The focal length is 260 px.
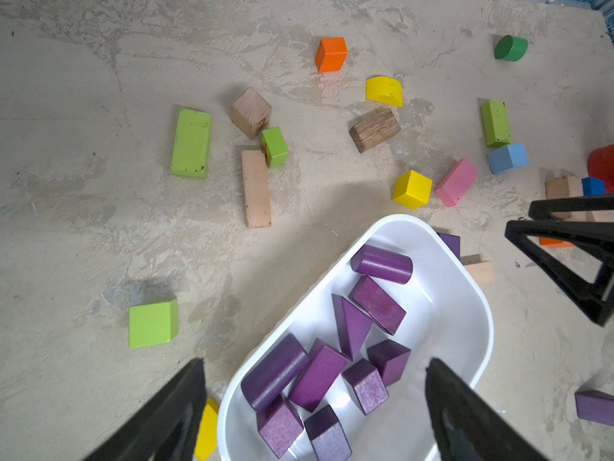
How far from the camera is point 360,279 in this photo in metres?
0.28

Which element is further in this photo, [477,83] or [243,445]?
[477,83]

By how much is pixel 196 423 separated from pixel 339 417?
0.22 metres

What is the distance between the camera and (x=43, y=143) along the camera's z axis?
0.24 metres

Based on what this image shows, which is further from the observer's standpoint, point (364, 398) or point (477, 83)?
point (477, 83)

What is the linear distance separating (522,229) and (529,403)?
252mm

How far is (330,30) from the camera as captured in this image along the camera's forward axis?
320mm

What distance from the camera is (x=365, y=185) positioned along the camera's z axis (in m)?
0.30

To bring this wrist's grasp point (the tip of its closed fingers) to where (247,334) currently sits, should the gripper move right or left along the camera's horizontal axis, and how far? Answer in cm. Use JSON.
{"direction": "left", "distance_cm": 6.0}

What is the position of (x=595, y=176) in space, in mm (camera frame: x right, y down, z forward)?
(458, -79, 388)

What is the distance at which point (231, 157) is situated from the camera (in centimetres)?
27.0

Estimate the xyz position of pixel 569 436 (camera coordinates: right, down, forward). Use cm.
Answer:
(33.1, 24.2, 31.7)

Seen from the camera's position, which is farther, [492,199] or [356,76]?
[492,199]

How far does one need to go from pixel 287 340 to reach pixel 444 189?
24.2cm

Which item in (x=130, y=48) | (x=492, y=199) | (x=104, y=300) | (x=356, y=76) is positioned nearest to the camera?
(x=104, y=300)

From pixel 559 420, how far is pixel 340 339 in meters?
0.31

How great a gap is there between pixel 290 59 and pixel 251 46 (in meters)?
0.04

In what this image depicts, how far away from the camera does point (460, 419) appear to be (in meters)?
0.07

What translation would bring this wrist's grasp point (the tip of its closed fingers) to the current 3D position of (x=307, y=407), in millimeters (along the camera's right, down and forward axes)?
(-2, 108, 151)

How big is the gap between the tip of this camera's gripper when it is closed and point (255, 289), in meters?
0.17

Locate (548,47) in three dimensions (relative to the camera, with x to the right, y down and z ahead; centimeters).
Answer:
(41.4, -29.2, 41.6)

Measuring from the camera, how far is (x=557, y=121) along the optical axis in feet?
1.29

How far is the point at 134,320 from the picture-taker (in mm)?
207

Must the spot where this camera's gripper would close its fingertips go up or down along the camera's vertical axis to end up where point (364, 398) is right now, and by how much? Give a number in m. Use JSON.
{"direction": "down", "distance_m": 0.095}

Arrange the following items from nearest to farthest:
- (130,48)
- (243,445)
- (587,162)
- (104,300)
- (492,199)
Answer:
1. (243,445)
2. (104,300)
3. (130,48)
4. (492,199)
5. (587,162)

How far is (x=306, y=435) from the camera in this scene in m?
0.25

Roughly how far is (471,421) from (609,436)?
1.595 ft
